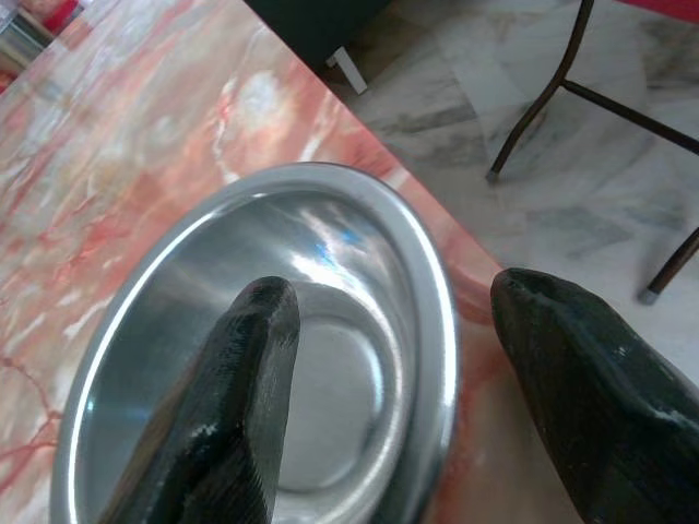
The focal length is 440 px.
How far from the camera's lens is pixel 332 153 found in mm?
196

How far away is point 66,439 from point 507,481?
0.420ft

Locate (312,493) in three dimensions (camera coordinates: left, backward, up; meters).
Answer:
(0.010, -0.123, -0.066)

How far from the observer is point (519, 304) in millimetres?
89

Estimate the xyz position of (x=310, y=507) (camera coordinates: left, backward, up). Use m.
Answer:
(0.011, -0.121, -0.069)

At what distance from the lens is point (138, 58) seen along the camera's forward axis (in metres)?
0.447

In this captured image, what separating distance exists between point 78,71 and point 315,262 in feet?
1.968

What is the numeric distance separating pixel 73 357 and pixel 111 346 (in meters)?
0.109

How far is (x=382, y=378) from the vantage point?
0.128 meters

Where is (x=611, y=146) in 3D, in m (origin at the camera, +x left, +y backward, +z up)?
(-0.576, -0.947, 0.251)

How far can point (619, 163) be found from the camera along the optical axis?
921 mm

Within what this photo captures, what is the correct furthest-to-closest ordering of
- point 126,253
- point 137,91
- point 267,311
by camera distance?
1. point 137,91
2. point 126,253
3. point 267,311

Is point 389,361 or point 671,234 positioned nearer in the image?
point 389,361

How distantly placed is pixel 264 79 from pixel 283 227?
0.534ft

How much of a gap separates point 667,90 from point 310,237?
3.710 feet

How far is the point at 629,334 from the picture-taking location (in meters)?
0.066

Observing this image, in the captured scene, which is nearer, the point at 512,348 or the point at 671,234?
the point at 512,348

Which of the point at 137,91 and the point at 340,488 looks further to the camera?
the point at 137,91

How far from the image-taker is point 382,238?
0.111 metres

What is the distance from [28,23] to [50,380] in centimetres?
120.2

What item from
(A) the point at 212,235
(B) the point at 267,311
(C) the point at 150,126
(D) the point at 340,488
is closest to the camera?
(B) the point at 267,311

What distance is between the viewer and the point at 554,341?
0.241ft

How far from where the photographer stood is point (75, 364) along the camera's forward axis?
22.7 centimetres
